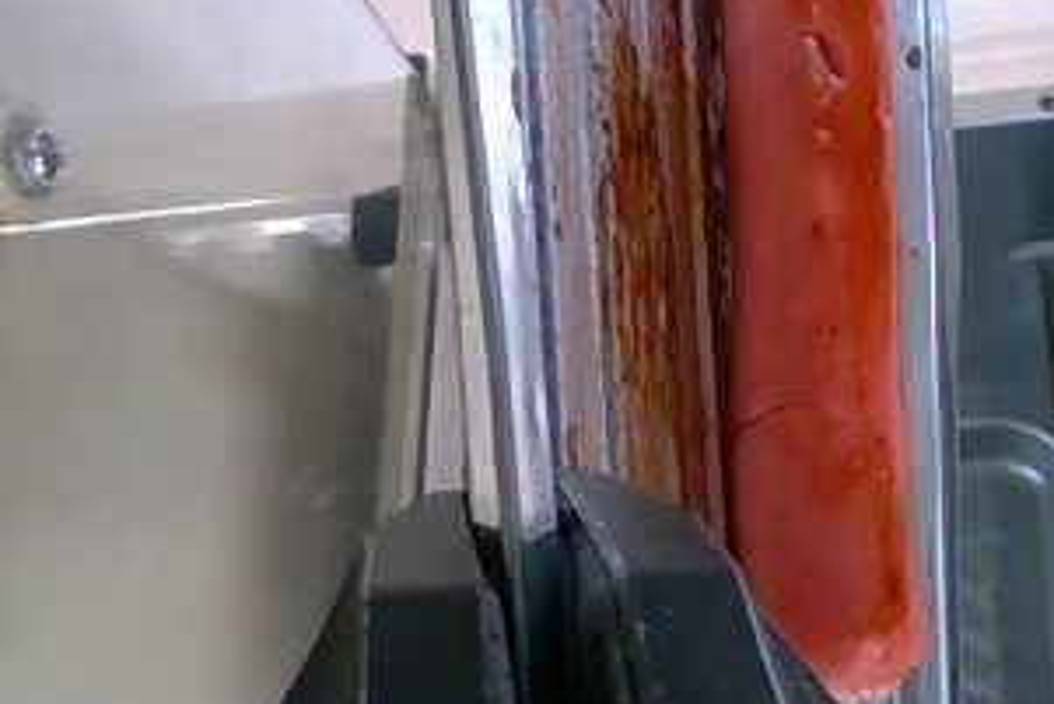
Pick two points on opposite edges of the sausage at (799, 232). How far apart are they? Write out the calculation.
Real size ≈ 1.5 cm
Edges: (734, 236), (899, 226)
Size in the image = √((899 - 734)² + (236 - 226)²) = 165 px
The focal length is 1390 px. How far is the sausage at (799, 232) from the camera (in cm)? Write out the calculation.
Distance = focal length · real size / size in the image = 1390 · 1.5 / 165 = 12.6 cm
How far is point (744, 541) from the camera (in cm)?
12.8
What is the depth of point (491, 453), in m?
0.08
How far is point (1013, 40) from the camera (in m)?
0.25
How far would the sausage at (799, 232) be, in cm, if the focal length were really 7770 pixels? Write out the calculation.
Distance = focal length · real size / size in the image = 7770 · 1.5 / 165 = 70.6 cm
